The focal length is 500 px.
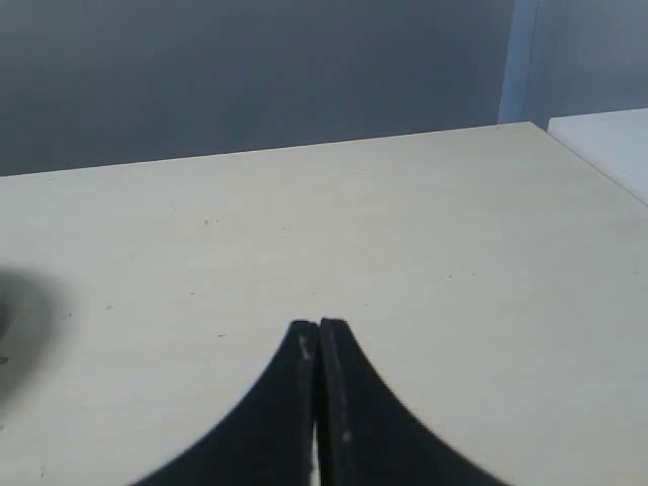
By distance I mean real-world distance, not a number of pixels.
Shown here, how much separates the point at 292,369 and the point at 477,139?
0.586 m

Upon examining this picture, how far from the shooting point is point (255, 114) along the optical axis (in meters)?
0.759

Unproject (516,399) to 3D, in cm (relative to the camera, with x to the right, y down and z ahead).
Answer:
(12.0, 11.0, 31.1)

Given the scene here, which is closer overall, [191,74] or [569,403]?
[569,403]

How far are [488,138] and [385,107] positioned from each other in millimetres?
192

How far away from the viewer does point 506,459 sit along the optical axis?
0.918 feet

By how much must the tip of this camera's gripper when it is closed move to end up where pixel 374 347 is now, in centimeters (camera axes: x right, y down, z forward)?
(3.7, 5.7, 23.1)

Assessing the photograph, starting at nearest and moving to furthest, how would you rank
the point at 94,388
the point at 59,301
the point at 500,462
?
the point at 500,462 → the point at 94,388 → the point at 59,301

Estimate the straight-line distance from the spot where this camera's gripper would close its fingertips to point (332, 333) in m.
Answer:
0.015

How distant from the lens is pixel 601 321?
36.0 cm

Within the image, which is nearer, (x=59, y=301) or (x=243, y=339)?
(x=243, y=339)

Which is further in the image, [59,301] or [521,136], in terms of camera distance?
[521,136]

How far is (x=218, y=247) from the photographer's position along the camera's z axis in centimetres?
46.5

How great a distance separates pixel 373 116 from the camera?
0.774 meters

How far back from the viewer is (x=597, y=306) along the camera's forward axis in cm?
37.3

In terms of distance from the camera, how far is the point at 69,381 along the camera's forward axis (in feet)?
1.124

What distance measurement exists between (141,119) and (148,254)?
35.5 cm

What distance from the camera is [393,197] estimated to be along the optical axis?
0.519 m

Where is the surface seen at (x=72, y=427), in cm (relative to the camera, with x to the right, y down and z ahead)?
(-15.5, 12.8, 31.2)

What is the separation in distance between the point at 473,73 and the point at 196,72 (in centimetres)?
40.9

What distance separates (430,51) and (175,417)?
61.4cm

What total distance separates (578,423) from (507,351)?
6.0cm

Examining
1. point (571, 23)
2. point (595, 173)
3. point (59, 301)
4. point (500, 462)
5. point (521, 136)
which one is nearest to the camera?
point (500, 462)

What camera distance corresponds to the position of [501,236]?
452mm

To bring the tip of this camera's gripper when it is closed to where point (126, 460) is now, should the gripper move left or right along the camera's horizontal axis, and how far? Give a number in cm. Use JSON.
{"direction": "left", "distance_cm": 11.3}

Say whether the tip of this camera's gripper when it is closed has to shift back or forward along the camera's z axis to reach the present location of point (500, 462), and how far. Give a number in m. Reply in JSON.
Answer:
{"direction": "forward", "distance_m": 0.158}

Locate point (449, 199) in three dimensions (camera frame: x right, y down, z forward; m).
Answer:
(0.129, -0.022, 0.508)
